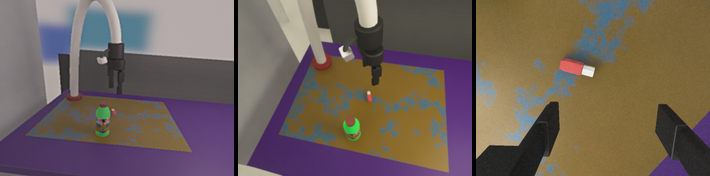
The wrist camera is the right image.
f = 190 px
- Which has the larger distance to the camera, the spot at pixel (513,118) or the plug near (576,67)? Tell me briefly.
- The spot at pixel (513,118).
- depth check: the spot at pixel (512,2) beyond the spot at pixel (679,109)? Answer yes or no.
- No.
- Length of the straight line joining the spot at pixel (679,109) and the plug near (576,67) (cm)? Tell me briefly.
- Looks like 15.4 cm.
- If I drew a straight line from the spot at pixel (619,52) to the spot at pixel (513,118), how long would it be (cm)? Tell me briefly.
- They're about 17.7 cm apart.
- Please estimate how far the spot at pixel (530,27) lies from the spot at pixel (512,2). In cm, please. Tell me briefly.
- It's about 3.4 cm.
